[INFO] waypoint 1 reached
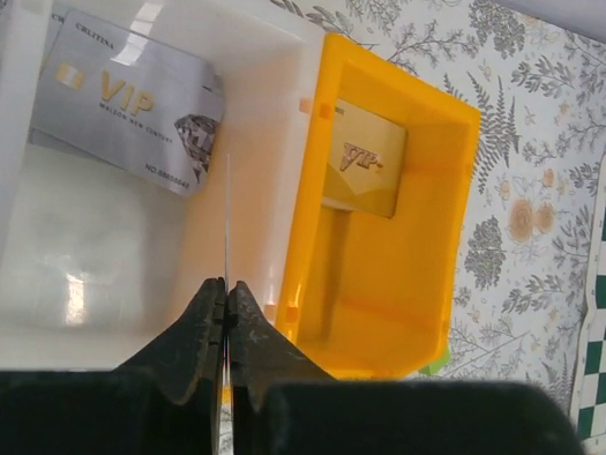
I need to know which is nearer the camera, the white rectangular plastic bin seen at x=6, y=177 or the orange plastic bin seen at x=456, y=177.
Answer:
The white rectangular plastic bin.
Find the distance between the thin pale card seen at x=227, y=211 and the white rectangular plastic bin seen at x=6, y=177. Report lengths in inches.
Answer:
Roughly 4 inches.
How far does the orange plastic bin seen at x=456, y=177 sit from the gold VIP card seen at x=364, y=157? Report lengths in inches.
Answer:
That's roughly 2 inches.
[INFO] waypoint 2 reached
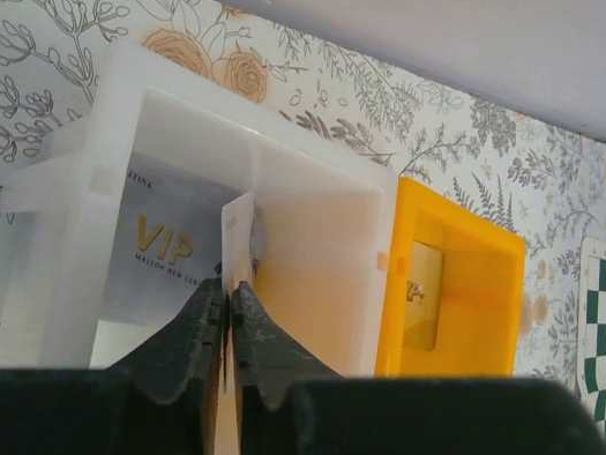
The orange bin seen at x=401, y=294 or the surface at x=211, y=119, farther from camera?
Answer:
The orange bin seen at x=401, y=294, by depth.
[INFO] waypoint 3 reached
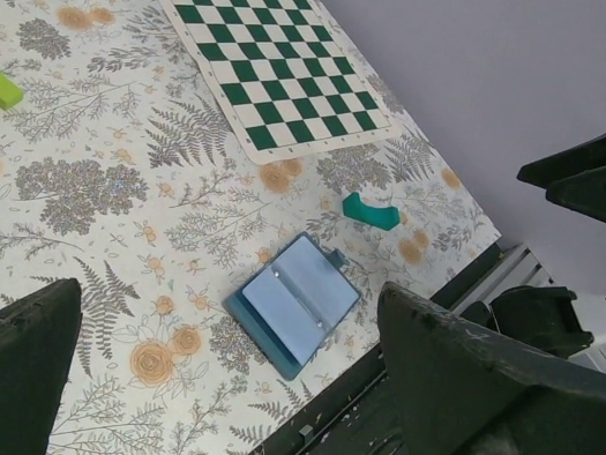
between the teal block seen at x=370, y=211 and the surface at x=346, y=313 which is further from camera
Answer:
The teal block seen at x=370, y=211 is the more distant one.
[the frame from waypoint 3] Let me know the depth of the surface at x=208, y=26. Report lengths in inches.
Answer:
Approximately 28 inches.
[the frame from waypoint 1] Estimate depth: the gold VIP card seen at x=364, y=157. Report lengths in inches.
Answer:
Depth: 11 inches.
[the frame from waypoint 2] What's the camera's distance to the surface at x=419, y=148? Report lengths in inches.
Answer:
Depth: 14 inches.
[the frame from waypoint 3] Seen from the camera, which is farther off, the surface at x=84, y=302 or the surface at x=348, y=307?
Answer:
It would be the surface at x=348, y=307.
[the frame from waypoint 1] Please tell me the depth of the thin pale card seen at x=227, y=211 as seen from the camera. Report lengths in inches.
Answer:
Somewhere near 9 inches.
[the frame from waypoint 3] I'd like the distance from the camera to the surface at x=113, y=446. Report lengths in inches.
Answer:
It's roughly 15 inches from the lens.
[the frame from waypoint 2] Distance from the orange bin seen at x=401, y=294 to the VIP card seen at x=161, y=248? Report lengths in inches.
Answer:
Best guess: 4 inches.
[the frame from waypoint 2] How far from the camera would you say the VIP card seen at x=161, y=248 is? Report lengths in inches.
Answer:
About 7 inches from the camera.
